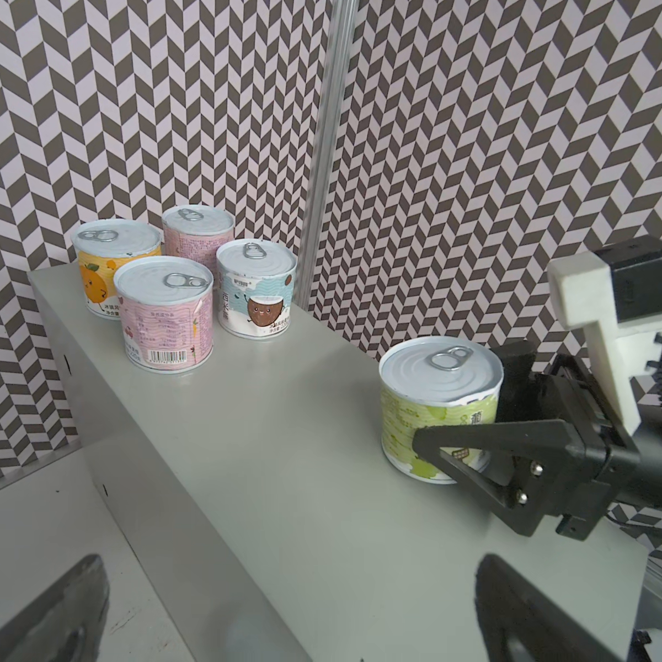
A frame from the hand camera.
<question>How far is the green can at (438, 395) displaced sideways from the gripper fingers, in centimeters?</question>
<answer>9.5 cm to the right</answer>
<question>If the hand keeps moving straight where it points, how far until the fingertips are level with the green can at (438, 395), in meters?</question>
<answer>0.129 m</answer>
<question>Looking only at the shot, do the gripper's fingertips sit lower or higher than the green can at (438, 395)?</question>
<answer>lower</answer>
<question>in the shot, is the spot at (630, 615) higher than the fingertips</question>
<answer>no</answer>
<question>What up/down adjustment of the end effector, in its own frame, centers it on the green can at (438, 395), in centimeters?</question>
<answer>2.9 cm down</answer>
